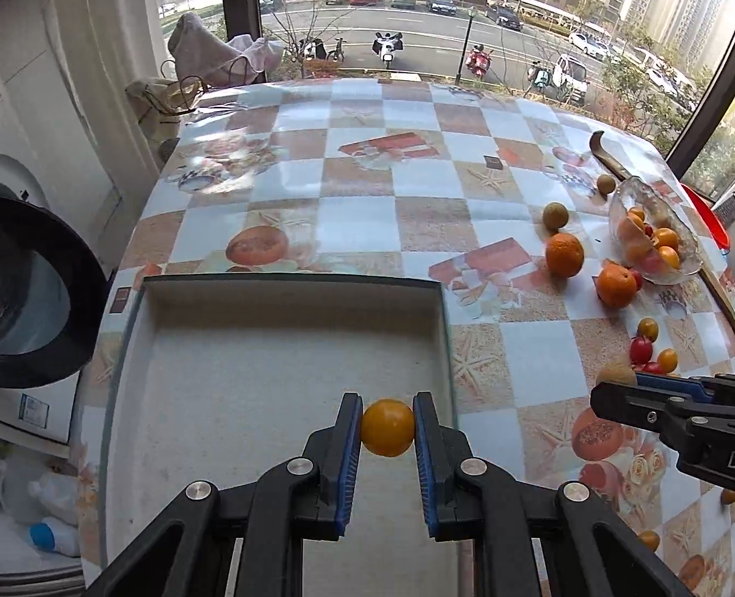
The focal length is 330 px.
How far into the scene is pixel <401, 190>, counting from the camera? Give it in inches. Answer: Estimated at 11.7in.
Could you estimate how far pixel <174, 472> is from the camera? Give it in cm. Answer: Roughly 16.6cm from the viewpoint.
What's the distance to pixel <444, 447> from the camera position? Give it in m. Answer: Around 0.085m.
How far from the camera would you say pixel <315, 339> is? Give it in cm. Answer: It's 21.7cm away.
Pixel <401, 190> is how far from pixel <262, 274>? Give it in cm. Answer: Approximately 15.8cm.
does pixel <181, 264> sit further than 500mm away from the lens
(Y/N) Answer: N
